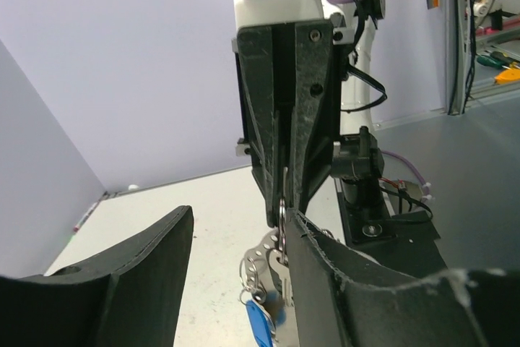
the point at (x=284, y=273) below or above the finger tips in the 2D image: Below.
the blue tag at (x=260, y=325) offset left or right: Right 0.5in.
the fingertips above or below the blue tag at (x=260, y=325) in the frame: Above.
